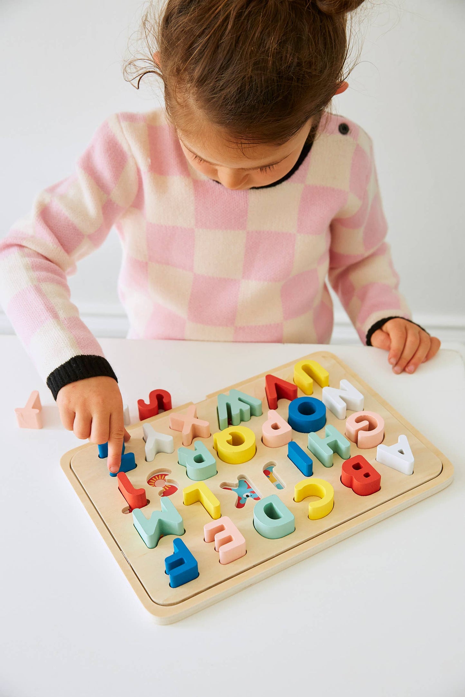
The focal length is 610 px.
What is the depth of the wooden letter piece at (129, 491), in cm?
52.9
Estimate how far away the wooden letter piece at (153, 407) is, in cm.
64.5
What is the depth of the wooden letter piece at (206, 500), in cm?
53.0
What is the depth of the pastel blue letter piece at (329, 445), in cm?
57.4
